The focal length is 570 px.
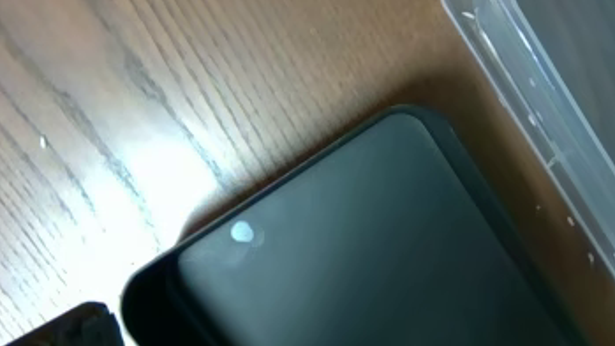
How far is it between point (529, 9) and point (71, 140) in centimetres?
25.6

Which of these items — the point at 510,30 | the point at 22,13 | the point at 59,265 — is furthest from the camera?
the point at 59,265

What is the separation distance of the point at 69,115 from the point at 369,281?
0.19 metres

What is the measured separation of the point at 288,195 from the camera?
0.32 meters

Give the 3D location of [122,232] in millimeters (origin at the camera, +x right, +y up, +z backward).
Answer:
(-101, -32, -336)

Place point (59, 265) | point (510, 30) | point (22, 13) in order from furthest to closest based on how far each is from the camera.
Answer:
point (59, 265)
point (22, 13)
point (510, 30)

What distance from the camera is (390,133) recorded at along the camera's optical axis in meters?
0.31

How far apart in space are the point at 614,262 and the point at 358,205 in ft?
0.50

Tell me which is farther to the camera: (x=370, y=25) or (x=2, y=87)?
(x=2, y=87)

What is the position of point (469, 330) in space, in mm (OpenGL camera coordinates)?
(95, -92, -332)

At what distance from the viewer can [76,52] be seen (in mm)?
314

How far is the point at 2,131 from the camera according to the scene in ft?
1.07

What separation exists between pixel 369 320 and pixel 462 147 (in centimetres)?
11.3

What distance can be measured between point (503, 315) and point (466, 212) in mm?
66

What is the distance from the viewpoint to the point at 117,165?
1.072 ft

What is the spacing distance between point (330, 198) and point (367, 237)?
3.1 centimetres

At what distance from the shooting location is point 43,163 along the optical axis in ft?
1.08

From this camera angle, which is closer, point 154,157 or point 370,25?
point 370,25

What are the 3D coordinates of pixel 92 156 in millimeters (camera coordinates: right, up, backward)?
(-115, 10, -327)

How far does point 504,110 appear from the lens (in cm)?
30.1

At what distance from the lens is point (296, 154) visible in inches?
12.47

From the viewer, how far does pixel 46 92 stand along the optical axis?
0.32 m
